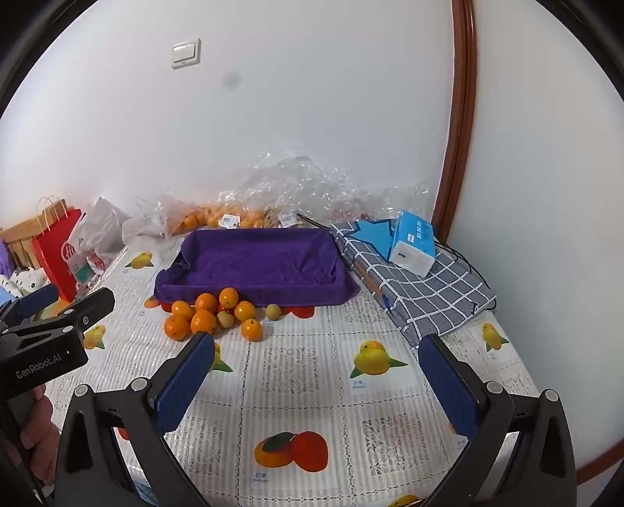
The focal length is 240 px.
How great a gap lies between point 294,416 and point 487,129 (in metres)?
0.785

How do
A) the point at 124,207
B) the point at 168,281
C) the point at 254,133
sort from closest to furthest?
the point at 168,281
the point at 254,133
the point at 124,207

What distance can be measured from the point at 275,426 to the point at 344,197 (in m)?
0.570

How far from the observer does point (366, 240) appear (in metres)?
0.518

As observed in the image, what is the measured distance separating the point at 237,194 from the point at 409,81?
604 mm

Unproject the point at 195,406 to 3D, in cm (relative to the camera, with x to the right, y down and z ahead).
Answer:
(-15.5, 18.0, 24.0)

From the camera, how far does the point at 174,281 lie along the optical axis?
0.398 m

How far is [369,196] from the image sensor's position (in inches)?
25.84

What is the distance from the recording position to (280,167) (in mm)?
623

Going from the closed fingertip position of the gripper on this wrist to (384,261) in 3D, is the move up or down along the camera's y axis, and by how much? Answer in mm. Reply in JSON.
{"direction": "up", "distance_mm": 46}

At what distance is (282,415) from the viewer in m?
0.248

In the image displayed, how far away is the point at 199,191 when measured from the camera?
646 mm

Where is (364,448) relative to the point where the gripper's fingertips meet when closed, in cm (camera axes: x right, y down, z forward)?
(5.5, 17.6, 8.7)

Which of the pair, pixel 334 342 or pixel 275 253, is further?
pixel 275 253

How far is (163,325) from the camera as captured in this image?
1.115ft

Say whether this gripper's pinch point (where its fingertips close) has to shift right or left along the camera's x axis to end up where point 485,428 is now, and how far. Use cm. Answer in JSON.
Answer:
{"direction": "right", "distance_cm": 4.9}

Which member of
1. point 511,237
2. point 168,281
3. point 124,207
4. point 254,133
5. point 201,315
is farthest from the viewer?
point 124,207

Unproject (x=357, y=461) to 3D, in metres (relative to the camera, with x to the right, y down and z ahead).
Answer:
(0.046, 0.222, 0.203)

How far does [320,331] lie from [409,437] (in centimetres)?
20.7

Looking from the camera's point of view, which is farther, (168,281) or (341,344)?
(168,281)

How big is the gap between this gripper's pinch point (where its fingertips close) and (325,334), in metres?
0.240

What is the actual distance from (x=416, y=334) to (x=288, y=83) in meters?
0.652

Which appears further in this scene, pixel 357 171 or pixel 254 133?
pixel 357 171

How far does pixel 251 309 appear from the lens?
0.362 metres

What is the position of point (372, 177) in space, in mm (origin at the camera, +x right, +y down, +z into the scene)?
(165, -262, 665)

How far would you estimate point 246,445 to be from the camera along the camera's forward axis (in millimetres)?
210

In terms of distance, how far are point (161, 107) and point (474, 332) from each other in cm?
95.9
